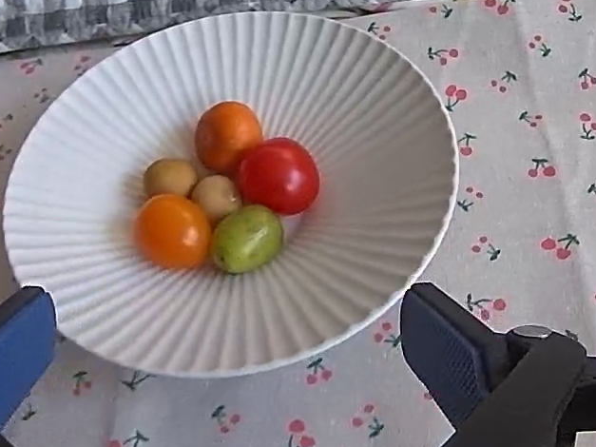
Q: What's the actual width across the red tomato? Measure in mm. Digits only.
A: 39
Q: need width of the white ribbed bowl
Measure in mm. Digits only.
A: 212
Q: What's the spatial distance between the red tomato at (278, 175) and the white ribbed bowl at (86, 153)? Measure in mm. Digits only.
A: 107
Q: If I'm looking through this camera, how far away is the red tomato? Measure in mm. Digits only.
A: 327
